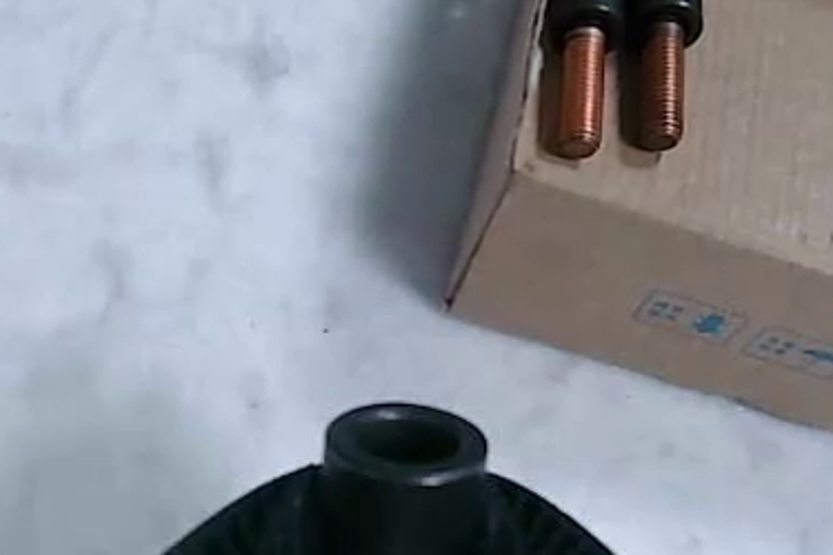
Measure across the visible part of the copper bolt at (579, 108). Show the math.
Actual size ~ 3.1 cm
Opposite edges: (575, 159), (588, 26)
Apparent size = sqrt((588 - 575)**2 + (159 - 26)**2) = 134 px
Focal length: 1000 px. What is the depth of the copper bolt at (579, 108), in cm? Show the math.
Distance from the camera = focal length * actual size / apparent size = 1000 * 3.1 / 134 = 23.1 cm
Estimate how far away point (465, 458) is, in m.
0.123
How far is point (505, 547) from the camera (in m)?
0.120
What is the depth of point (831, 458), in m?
0.213
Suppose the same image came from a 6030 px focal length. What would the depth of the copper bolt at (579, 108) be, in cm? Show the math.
Distance from the camera = focal length * actual size / apparent size = 6030 * 3.1 / 134 = 139.5 cm
